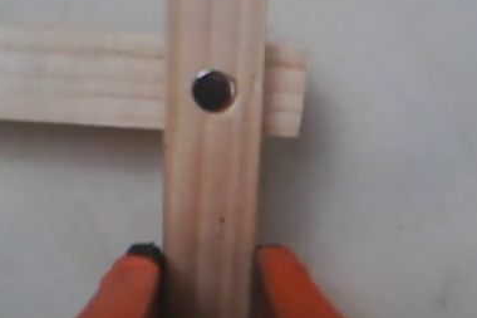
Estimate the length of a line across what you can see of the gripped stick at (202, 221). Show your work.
Actual size ≈ 1.6 cm
Edges: (164, 221), (257, 223)
Size in pixels = sqrt((257 - 164)^2 + (223 - 221)^2) = 93 px
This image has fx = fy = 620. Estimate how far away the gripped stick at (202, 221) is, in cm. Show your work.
Distance from the camera = focal length * actual size / size in pixels = 620 * 1.6 / 93 = 10.7 cm
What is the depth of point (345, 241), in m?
0.151
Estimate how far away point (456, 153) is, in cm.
15.0
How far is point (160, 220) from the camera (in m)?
0.144
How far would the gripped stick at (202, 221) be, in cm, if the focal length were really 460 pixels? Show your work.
Distance from the camera = focal length * actual size / size in pixels = 460 * 1.6 / 93 = 7.9 cm
